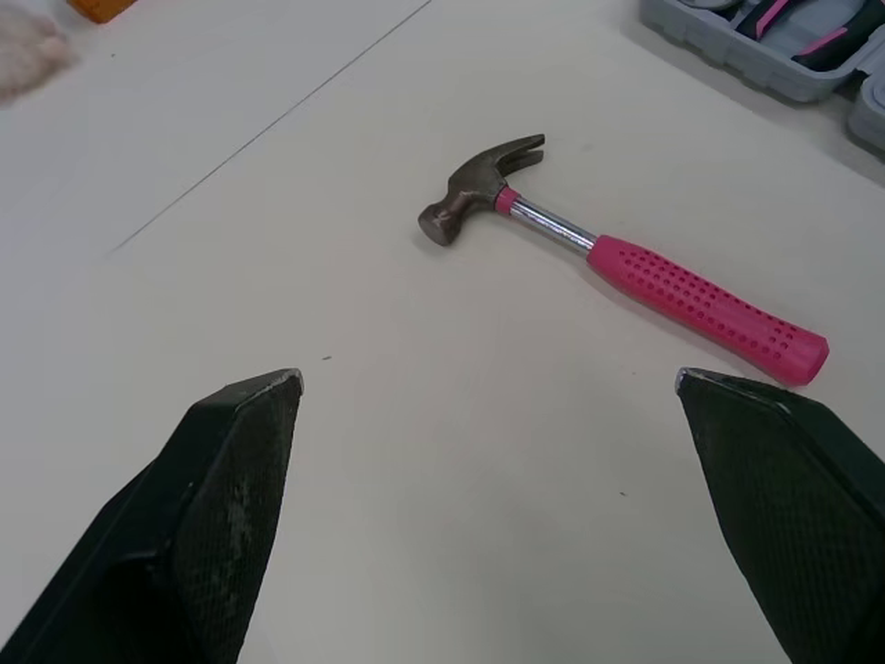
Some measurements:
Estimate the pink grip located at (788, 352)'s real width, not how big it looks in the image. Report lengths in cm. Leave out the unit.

2.0

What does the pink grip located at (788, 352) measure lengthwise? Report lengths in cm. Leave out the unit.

10.0

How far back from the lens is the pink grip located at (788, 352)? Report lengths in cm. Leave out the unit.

21.2

